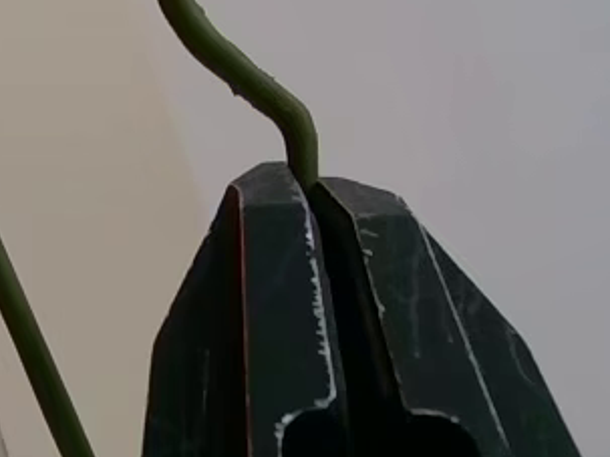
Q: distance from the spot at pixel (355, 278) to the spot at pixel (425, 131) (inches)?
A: 21.0 inches
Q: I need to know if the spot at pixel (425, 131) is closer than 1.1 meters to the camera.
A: yes
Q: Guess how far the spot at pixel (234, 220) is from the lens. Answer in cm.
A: 7.5 centimeters
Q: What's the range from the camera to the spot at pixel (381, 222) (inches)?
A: 3.0 inches
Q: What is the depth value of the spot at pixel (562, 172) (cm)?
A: 58.0 centimeters
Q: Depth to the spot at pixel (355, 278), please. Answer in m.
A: 0.071 meters
